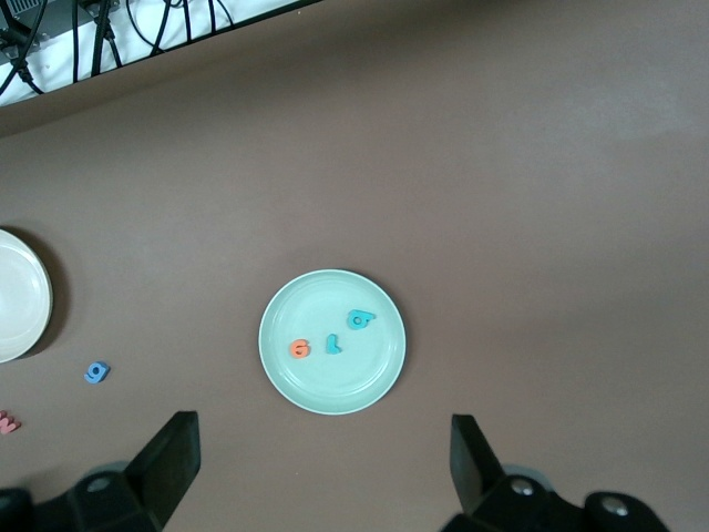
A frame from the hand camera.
Question: How deep is the blue plate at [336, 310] relative to the fingertips, in the gripper's pointing direction? No need to be exact.
Answer: Around 17 in forward.

Question: Is the arm lined up on the blue plate, give or take 1.3 in?
Answer: No

